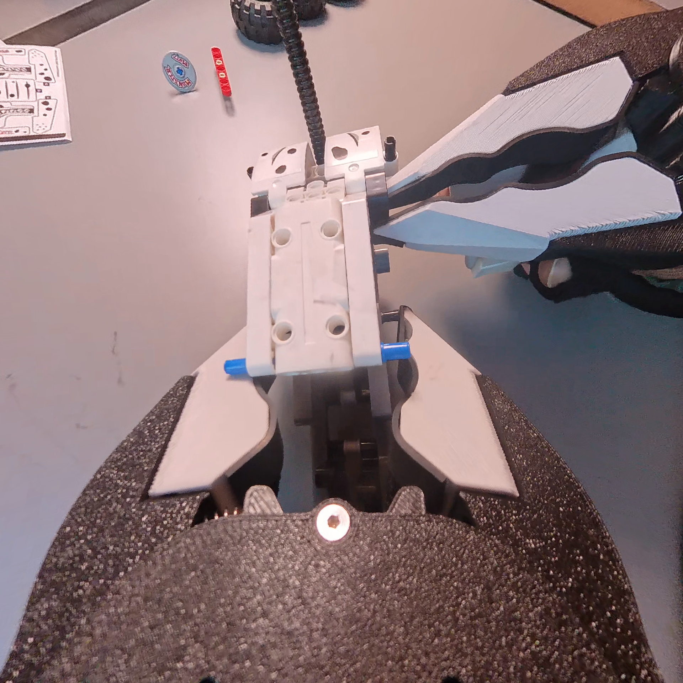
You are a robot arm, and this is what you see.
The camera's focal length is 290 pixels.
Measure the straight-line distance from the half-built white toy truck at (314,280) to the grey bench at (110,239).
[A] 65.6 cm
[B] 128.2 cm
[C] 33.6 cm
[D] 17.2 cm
[D]
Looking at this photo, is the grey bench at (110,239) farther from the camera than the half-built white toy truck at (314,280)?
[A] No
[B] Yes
[B]
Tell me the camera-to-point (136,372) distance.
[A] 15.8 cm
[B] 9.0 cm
[A]
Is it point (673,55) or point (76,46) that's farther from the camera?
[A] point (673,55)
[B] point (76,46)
[B]
